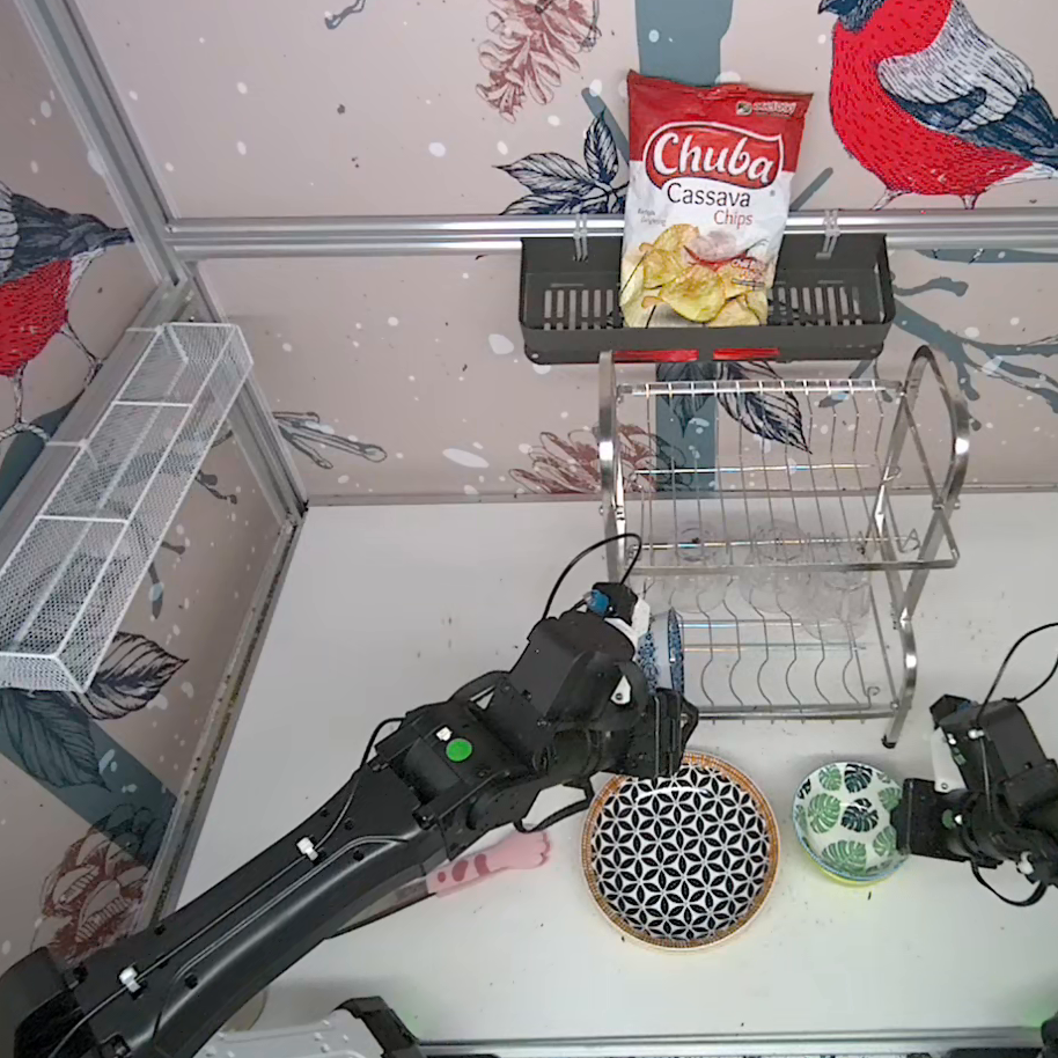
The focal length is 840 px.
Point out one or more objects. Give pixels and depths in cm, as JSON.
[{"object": "Chuba cassava chips bag", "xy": [708, 163], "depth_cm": 84.2}, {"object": "white wire mesh basket", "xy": [50, 608], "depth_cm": 71.8}]
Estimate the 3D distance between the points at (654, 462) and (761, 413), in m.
0.170
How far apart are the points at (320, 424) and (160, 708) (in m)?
0.437
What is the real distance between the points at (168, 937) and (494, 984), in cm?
45.3
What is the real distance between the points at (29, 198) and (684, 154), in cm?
61.5
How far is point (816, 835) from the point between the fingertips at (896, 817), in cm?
8.3
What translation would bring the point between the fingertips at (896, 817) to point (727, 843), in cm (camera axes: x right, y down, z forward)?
-17.0, 3.3, 2.0
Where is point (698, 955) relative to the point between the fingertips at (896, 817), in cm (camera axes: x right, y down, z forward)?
-20.4, 11.6, -5.3
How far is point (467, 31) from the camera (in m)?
0.824
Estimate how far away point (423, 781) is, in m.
0.500
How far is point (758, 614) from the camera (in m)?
1.036
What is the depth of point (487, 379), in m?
1.120
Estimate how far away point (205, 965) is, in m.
0.418
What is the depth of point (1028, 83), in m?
0.869
